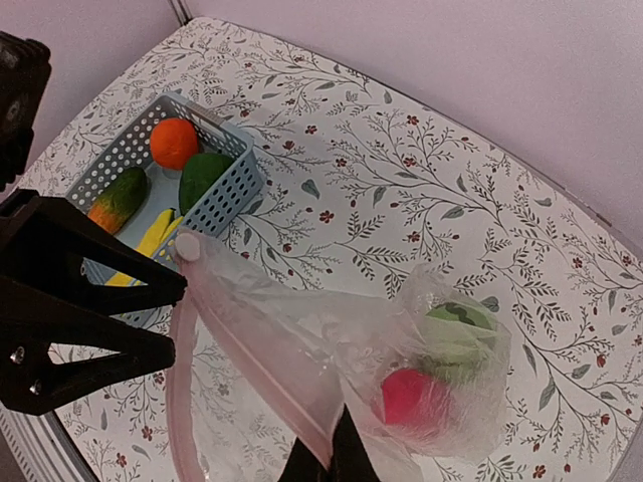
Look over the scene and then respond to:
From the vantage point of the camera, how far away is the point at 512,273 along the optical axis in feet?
1.175

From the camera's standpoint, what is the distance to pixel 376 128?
18.12 inches

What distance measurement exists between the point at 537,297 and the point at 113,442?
55.4cm

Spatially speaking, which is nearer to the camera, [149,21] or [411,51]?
[411,51]

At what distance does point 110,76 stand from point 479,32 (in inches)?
30.64

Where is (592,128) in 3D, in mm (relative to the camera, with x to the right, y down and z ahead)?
(320, -131, 304)

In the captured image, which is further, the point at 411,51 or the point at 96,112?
the point at 96,112

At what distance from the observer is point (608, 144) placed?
0.301 metres

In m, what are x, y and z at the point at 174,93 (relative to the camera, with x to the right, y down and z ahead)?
(-0.211, -0.206, 0.426)

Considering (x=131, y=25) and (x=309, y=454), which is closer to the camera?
(x=309, y=454)

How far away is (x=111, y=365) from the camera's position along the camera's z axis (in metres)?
0.110

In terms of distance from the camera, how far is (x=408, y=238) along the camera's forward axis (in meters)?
0.392

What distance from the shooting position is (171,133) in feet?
1.363

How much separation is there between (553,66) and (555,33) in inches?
1.66

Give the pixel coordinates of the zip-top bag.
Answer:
(301, 332)

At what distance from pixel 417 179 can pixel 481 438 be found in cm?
31.7

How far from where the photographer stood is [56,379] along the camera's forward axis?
10.2cm

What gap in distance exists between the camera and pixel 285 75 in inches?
20.76
